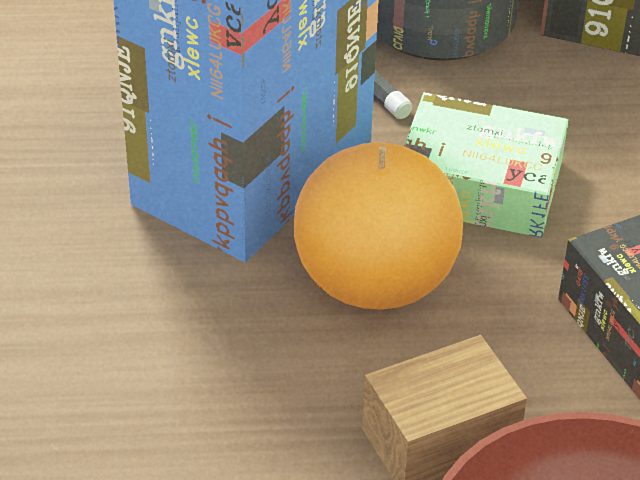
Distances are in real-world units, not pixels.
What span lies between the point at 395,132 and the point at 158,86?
0.144 m

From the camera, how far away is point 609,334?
664 millimetres

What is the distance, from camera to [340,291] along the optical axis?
2.182ft

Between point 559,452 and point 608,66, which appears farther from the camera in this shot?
point 608,66

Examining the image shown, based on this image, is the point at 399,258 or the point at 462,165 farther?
the point at 462,165

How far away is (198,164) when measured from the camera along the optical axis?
68.7 cm

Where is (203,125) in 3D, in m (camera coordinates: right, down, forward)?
(-0.047, -0.046, 0.670)

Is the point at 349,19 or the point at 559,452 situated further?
the point at 349,19

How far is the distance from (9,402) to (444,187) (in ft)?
0.634

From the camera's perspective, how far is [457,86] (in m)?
0.799

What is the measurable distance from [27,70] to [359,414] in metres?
0.266

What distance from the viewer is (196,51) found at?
64.5 centimetres

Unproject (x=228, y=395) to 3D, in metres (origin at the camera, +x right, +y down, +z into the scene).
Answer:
(-0.036, 0.062, 0.656)

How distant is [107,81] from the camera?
2.615ft

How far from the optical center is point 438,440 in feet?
1.996

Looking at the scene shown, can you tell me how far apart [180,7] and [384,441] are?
0.602ft

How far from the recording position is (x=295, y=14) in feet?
2.145

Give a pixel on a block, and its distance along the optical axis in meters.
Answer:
(438, 408), 0.612 meters
